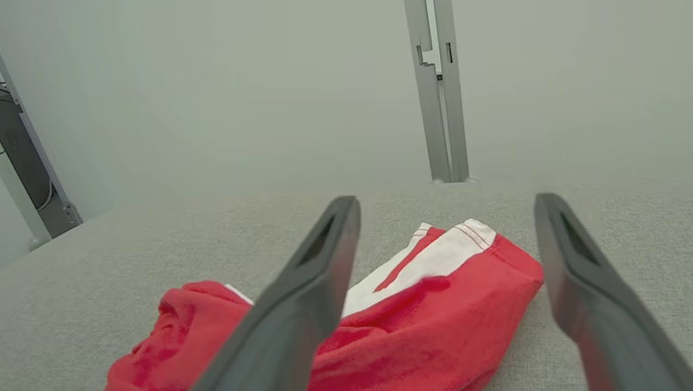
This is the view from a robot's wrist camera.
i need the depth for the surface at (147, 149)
Roughly 1130 mm.
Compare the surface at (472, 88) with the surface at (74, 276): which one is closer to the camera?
It looks like the surface at (74, 276) is nearer.
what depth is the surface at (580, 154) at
It's 743 mm away.
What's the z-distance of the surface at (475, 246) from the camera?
322 mm from the camera.
